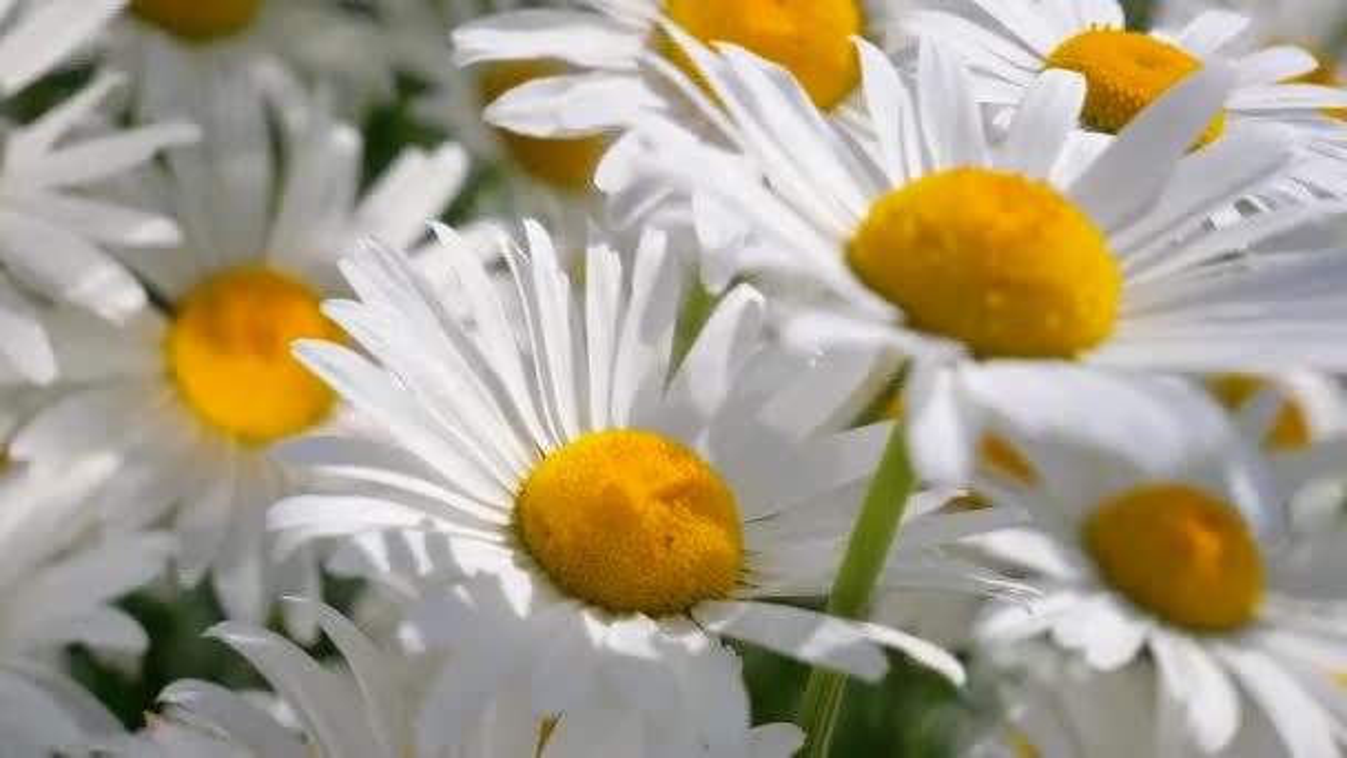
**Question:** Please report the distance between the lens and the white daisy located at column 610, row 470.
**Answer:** ~0.251 m

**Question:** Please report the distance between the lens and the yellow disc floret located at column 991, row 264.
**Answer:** ~0.225 m

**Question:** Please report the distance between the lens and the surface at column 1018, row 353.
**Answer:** ~0.223 m

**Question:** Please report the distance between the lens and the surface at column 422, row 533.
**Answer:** ~0.238 m

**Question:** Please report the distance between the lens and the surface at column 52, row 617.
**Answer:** ~0.292 m

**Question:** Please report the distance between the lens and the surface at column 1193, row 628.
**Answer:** ~0.319 m

